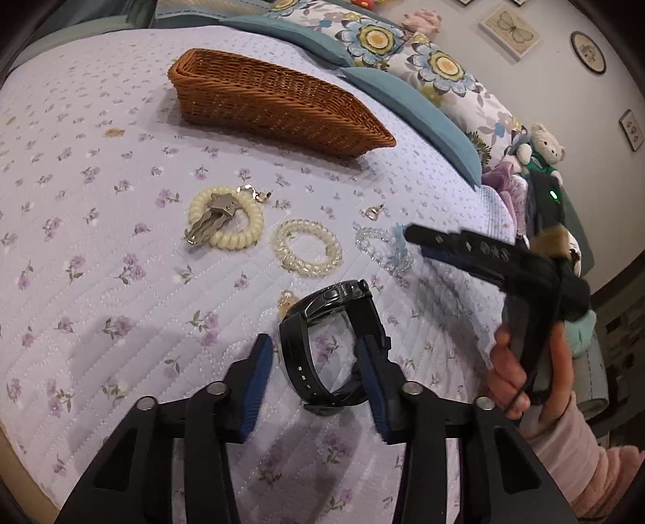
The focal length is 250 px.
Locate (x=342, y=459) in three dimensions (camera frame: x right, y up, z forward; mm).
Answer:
(14, -99, 108)

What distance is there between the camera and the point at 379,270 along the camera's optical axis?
21.0cm

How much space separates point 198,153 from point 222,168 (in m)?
0.03

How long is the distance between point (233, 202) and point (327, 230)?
8.3 cm

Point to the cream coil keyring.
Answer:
(225,222)

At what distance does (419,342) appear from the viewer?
18.3cm

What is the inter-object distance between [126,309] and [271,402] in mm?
88

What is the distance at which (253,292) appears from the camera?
5.65 inches

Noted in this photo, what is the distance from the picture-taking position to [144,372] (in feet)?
0.29

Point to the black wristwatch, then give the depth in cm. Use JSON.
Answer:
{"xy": [334, 342], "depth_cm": 15.2}

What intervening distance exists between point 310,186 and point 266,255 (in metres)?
0.11

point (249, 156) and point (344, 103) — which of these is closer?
point (249, 156)

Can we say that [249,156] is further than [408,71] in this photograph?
No

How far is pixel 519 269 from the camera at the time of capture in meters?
0.13

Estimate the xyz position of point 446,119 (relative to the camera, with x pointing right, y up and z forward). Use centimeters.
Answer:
(47.6, 57.9, 69.5)

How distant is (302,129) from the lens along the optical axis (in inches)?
9.69

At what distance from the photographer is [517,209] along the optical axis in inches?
24.34

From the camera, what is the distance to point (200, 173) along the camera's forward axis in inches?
6.74

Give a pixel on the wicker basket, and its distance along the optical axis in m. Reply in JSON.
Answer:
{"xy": [274, 104], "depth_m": 0.193}

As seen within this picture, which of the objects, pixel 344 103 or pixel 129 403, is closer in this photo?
pixel 129 403

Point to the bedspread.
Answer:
[100, 249]
